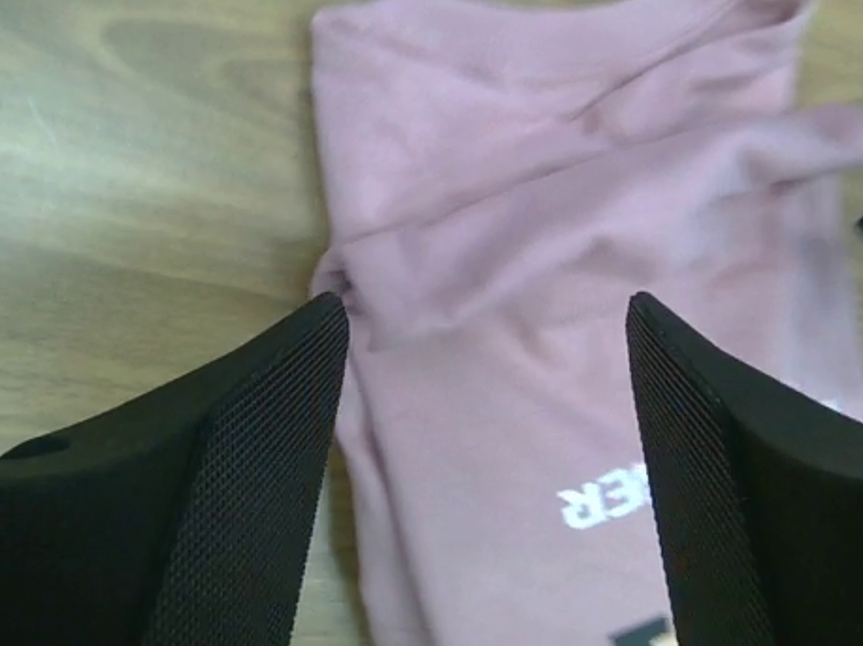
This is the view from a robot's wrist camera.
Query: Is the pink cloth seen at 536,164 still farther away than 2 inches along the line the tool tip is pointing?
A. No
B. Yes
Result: B.
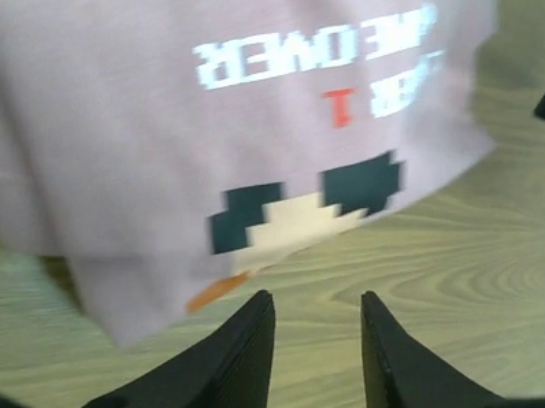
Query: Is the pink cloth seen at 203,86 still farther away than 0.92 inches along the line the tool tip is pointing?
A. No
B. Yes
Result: B.
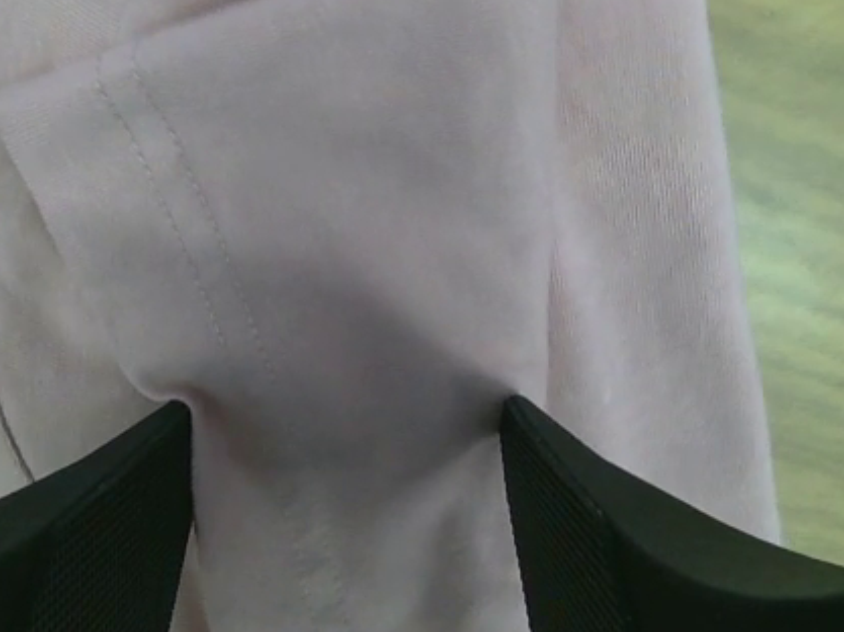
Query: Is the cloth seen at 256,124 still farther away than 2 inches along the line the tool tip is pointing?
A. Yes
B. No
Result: B.
